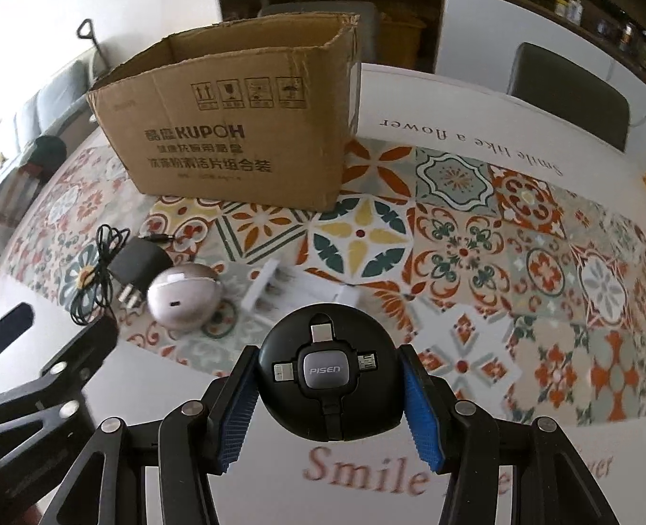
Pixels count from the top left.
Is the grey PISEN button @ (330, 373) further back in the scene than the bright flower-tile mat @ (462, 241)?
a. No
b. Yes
a
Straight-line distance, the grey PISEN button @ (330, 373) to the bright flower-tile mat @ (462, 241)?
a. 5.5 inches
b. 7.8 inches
b
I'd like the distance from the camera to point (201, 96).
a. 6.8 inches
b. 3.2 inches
a
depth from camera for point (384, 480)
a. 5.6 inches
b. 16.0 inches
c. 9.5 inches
a
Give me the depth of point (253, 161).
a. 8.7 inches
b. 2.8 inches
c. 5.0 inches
a
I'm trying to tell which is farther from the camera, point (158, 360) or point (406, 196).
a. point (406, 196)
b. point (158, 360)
a
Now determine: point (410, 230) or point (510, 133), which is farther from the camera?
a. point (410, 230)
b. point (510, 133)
b
